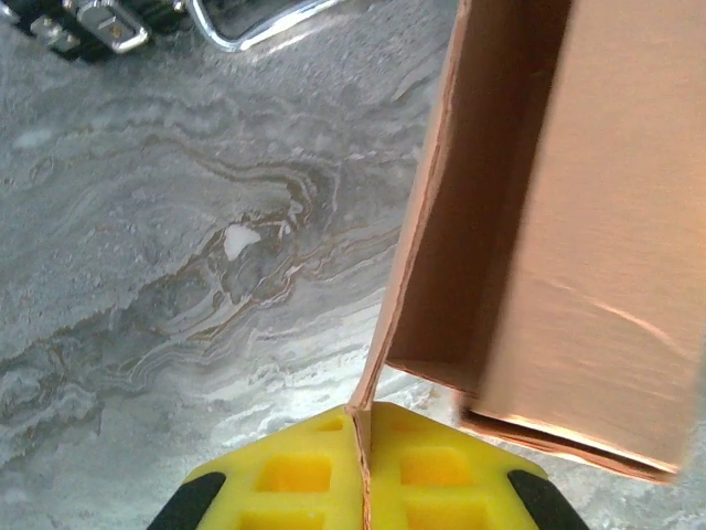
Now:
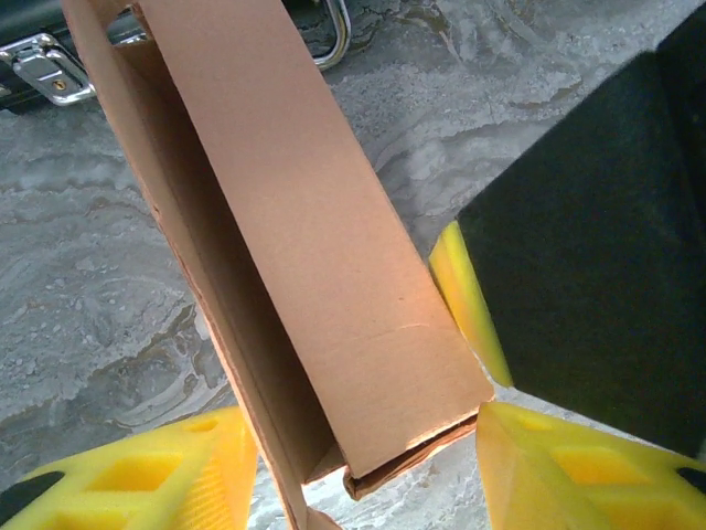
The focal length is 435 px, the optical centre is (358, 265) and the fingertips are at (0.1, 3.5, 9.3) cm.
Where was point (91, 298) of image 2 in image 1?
[142, 223]
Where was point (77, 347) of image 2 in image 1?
[131, 264]
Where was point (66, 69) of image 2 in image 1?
[119, 16]
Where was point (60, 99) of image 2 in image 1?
[116, 47]
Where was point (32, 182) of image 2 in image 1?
[101, 124]
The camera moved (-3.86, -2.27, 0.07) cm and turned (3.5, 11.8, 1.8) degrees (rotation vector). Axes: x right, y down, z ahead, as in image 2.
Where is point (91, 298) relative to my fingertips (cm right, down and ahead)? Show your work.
Same point in image 1: (142, 223)
Lens distortion: small
With the camera's turn undone = (142, 223) rotated by (-3.5, -11.8, -1.8) degrees = (16, 255)
Disparity in x = 16 - 91 = -75 px
Pixels from centre = 16 - 358 = -342 px
Depth = (focal length × move right - pixels from centre × move ahead) / disparity = (435 × (-3.86) - (-342) × 0.07) / (-75) = (-1679.1 - (-23.94)) / (-75) = -1655.16 / (-75) = 22.1 cm
Right of the camera ≈ -13.8 cm
Down from the camera ≈ 1.7 cm
From the fingertips = (right, down, depth) - fingertips = (-13.8, 1.7, 22.1) - (0.1, 3.5, 9.3) = (-13.9, -1.8, 12.8) cm
Is that point where the fingertips would close? no
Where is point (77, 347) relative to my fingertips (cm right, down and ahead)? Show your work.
Same point in image 1: (131, 264)
Lens distortion: small
With the camera's turn undone = (131, 264) rotated by (-3.5, -11.8, -1.8) degrees = (1, 302)
Disparity in x = 1 - 77 = -76 px
Pixels from centre = 1 - 358 = -357 px
Depth = (focal length × move right - pixels from centre × move ahead) / disparity = (435 × (-3.86) - (-357) × 0.07) / (-76) = (-1679.1 - (-24.99)) / (-76) = -1654.11 / (-76) = 21.8 cm
Right of the camera ≈ -14.3 cm
Down from the camera ≈ 4.1 cm
From the fingertips = (right, down, depth) - fingertips = (-14.3, 4.1, 21.8) - (0.1, 3.5, 9.3) = (-14.4, 0.6, 12.5) cm
Is that point where the fingertips would close? no
